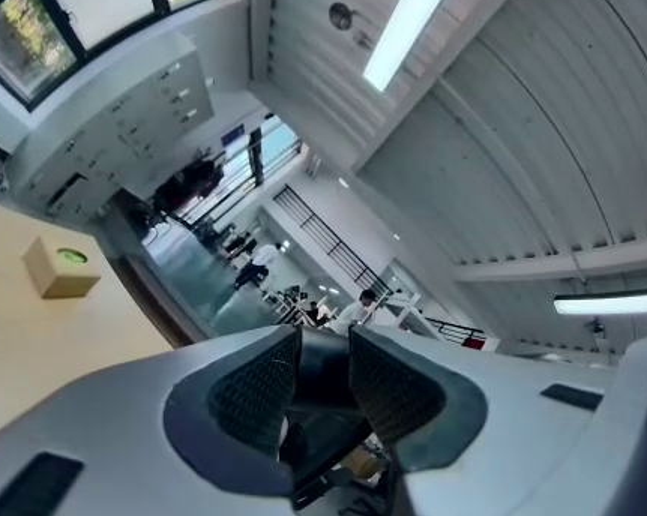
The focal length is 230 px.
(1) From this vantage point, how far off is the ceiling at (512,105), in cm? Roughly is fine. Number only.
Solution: 97
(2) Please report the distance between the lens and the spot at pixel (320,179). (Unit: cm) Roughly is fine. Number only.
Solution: 502
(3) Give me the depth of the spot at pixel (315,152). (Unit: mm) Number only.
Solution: 2612
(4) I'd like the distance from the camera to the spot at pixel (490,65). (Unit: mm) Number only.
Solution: 870
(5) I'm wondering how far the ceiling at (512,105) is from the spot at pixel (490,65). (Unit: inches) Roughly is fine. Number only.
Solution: 12
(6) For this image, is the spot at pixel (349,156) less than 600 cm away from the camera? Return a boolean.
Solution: True
